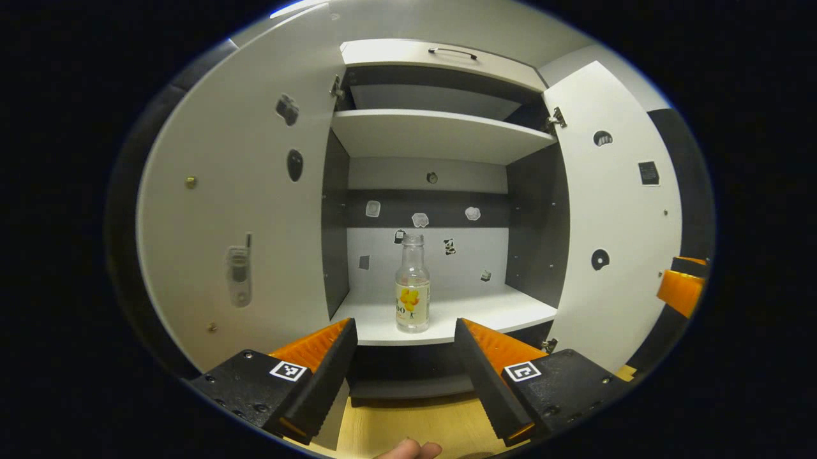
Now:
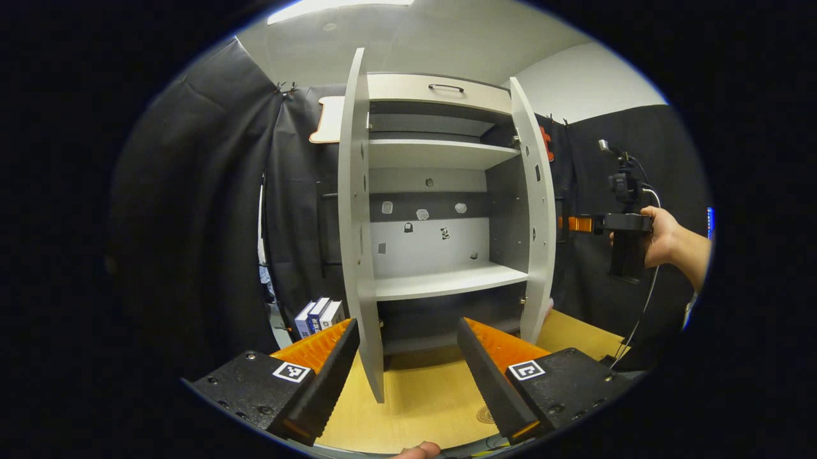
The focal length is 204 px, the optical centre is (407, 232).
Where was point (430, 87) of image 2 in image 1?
[431, 50]
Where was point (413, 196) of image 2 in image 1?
[409, 195]
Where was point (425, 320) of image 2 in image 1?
[413, 359]
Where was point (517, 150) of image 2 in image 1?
[552, 136]
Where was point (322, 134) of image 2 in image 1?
hidden
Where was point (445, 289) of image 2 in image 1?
[440, 335]
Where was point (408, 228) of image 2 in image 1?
[400, 238]
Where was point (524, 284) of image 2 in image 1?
[550, 324]
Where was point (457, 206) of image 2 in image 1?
[467, 211]
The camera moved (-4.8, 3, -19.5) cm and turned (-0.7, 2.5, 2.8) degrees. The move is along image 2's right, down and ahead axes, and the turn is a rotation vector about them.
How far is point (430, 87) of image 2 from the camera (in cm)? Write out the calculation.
Same point in image 1: (431, 50)
Lens distortion: too large to triangulate
Estimated depth ≈ 45.0 cm
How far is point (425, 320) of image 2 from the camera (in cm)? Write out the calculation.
Same point in image 1: (413, 359)
Lens distortion: too large to triangulate
Estimated depth ≈ 65.2 cm
